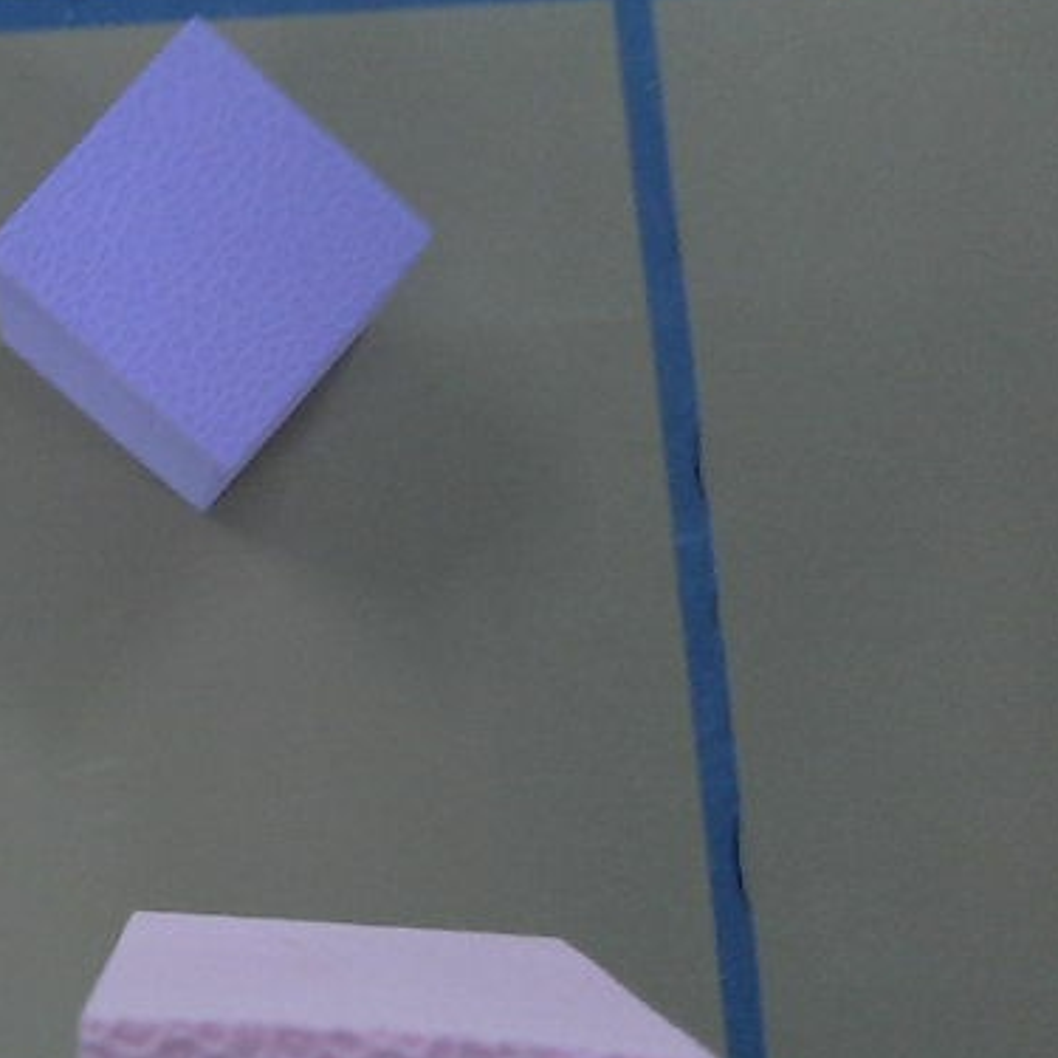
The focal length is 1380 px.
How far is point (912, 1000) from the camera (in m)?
0.317
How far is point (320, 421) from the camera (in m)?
0.304
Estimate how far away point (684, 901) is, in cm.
31.0
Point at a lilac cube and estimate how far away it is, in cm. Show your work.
Location: (210, 246)
Endpoints: (71, 152), (323, 374)
Size in pixels = sqrt((323 - 71)^2 + (374 - 152)^2) = 336 px
Real size ≈ 5.9 cm
Distance from the camera = focal length * real size / size in pixels = 1380 * 5.9 / 336 = 24.2 cm
